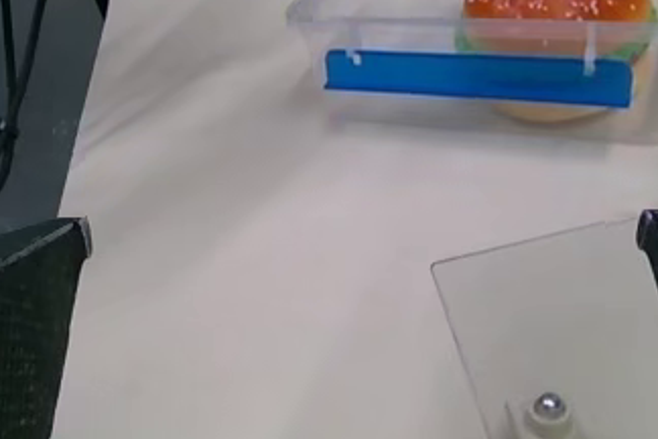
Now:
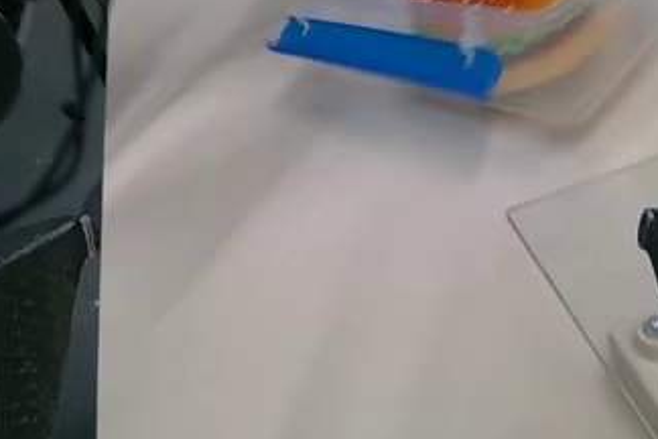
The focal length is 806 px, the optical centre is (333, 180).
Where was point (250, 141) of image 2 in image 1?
[215, 152]
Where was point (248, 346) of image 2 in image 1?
[168, 363]
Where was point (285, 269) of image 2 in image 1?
[219, 289]
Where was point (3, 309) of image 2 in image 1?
on the gripper
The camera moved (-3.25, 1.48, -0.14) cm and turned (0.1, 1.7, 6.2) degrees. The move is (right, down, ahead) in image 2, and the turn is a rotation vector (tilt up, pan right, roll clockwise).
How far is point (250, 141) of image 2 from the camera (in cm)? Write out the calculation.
In image 1: (215, 152)
Lens distortion: small
Without the rotation = (215, 152) rotated by (-0.1, -1.7, -6.2) degrees = (188, 168)
Disparity in x = 188 - 250 = -62 px
Pixels from centre = 188 - 333 = -145 px
Depth = (focal length · move right - pixels from centre · move ahead) / disparity = (806 · (-3.25) - (-145) · (-0.14)) / (-62) = (-2619.5 - 20.3) / (-62) = -2639.8 / (-62) = 42.6 cm
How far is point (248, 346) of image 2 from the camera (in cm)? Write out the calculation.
In image 1: (168, 363)
Lens distortion: small
Without the rotation = (168, 363) rotated by (-0.1, -1.7, -6.2) degrees = (164, 384)
Disparity in x = 164 - 248 = -84 px
Pixels from centre = 164 - 333 = -169 px
Depth = (focal length · move right - pixels from centre · move ahead) / disparity = (806 · (-3.25) - (-169) · (-0.14)) / (-84) = (-2619.5 - 23.66) / (-84) = -2643.16 / (-84) = 31.5 cm
